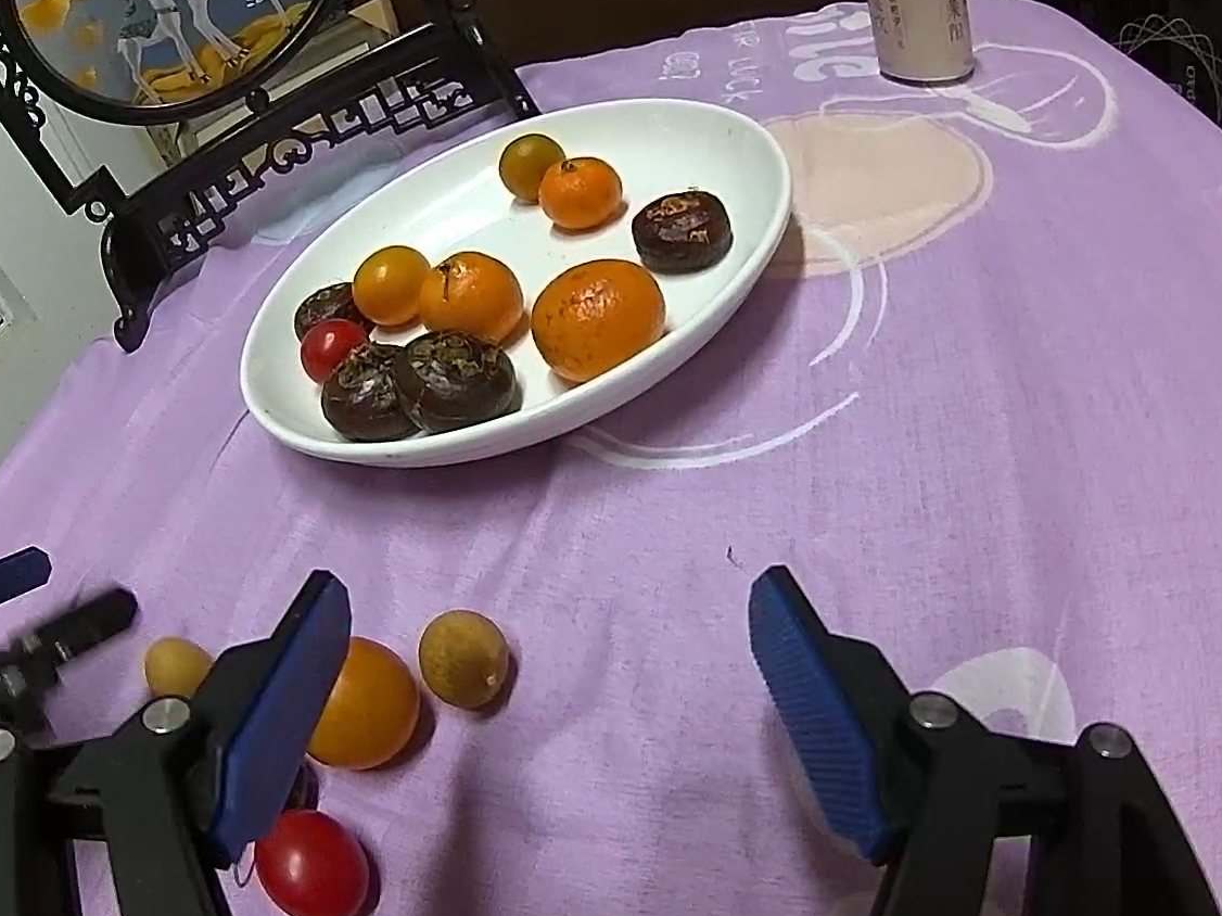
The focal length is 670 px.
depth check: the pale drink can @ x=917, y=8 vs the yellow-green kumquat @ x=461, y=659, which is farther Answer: the pale drink can
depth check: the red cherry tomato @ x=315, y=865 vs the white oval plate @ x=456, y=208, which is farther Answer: the white oval plate
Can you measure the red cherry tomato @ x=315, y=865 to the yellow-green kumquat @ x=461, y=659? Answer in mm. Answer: 66 millimetres
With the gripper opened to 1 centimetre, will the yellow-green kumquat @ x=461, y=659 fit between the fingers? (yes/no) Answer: no
